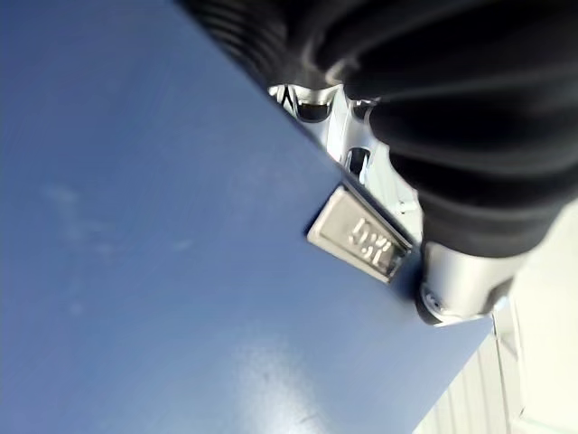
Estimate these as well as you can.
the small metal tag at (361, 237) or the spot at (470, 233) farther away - the small metal tag at (361, 237)
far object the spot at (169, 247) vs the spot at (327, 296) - the spot at (327, 296)
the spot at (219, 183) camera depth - 6 centimetres
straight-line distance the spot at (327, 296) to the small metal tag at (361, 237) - 2 centimetres
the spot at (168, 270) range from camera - 7 centimetres
